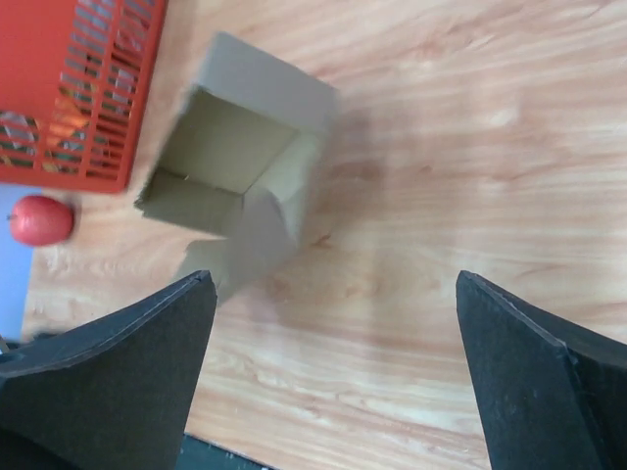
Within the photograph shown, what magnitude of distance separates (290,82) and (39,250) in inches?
24.89

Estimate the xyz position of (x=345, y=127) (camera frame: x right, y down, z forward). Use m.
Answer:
(0.029, -0.096, 0.373)

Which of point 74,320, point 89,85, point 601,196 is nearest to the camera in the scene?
point 601,196

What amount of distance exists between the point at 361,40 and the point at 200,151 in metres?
0.174

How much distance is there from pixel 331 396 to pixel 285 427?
0.058 m

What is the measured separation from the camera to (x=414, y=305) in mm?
315

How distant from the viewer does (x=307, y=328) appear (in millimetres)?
372

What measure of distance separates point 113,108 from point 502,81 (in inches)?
18.21

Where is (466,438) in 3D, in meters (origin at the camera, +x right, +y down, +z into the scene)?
(0.105, 0.139, 0.281)

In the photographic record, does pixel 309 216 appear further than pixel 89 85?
No

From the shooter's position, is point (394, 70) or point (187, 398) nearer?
point (187, 398)

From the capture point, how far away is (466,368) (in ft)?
0.942

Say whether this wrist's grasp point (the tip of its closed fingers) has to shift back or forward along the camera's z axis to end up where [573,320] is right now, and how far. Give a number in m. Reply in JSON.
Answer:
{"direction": "forward", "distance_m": 0.103}

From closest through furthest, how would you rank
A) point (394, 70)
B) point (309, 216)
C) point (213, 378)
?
point (394, 70), point (309, 216), point (213, 378)

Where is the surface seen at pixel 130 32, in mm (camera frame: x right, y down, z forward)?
(-232, -258, 543)

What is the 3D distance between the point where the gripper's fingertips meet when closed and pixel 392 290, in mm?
190

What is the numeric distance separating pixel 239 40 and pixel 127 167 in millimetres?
374

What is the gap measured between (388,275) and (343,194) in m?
0.083

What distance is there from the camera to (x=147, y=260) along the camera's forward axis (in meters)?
0.524

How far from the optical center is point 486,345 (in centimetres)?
11.6

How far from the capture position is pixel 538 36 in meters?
0.284

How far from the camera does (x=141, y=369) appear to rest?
3.80 inches

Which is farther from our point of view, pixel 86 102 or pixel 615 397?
pixel 86 102

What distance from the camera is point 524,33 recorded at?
29.1 centimetres

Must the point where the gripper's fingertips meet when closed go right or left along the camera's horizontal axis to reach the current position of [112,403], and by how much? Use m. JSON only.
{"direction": "left", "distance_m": 0.041}

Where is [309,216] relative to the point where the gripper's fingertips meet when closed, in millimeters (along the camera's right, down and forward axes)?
(-5, -34, 236)

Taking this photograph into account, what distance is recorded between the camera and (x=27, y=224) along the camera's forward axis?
23.69 inches
